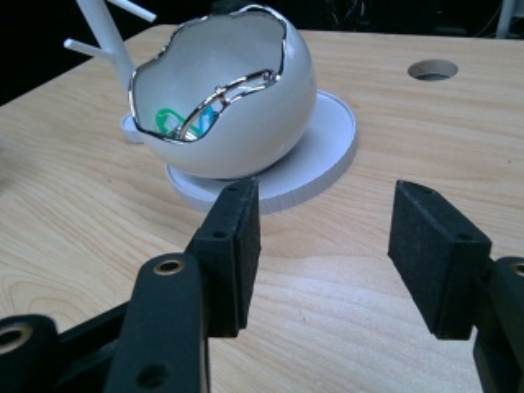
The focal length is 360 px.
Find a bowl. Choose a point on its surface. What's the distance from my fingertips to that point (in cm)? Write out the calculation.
Where the fingertips would meet: pixel (325, 217), depth ≈ 11.2 cm
Bowl: pixel (225, 90), depth ≈ 20.5 cm
Ahead = object depth − fingertip depth = 20.5 − 11.2 = 9.3 cm
Right of the fingertips ≈ -5.0 cm
Down from the fingertips ≈ -6.7 cm
Distance = √(ahead² + right² + down²) = √(9.3² + (-5.0)² + (-6.7)²) = 12.5 cm
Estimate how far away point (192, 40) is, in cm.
28.4
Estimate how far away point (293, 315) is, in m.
0.201
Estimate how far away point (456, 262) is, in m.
0.073
